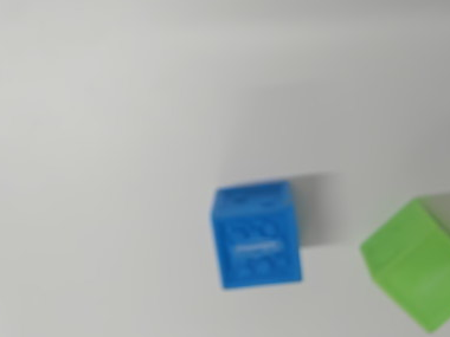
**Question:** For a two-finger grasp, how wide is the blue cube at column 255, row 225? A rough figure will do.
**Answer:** 5 cm

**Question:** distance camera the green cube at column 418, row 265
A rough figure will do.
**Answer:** 38 cm

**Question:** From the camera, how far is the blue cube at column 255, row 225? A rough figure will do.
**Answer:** 38 cm

